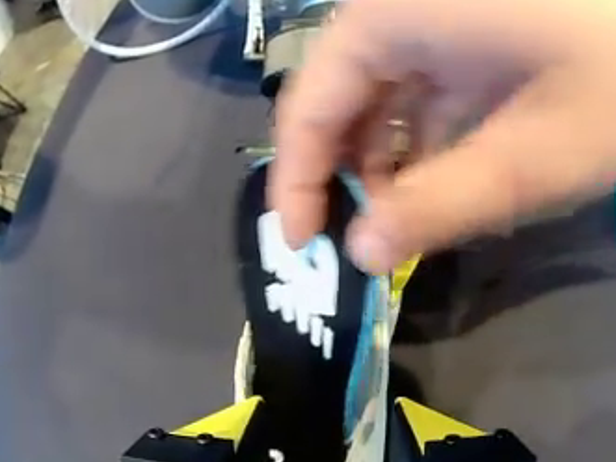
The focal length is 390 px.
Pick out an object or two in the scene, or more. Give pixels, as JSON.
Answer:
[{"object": "insole", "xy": [306, 341]}]

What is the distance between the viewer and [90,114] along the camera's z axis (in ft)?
1.337

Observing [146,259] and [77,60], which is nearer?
[146,259]

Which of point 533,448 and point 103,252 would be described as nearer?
point 533,448

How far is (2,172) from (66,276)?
183.1 cm

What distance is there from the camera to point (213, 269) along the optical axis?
310 millimetres

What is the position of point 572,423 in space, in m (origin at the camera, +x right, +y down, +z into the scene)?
(0.197, 0.142, 0.218)

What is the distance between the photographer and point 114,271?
328 millimetres

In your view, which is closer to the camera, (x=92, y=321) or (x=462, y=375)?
(x=462, y=375)

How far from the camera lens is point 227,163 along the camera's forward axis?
0.341 meters

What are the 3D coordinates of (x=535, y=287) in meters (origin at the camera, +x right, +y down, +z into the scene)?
(0.171, 0.041, 0.258)

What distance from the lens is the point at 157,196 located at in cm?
34.5

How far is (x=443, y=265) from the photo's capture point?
278mm

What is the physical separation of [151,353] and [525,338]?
296 millimetres

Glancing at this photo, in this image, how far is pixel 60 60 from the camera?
1753mm

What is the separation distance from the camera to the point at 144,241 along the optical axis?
13.07 inches

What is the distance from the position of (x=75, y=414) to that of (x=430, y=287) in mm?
335

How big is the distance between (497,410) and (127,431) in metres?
0.298
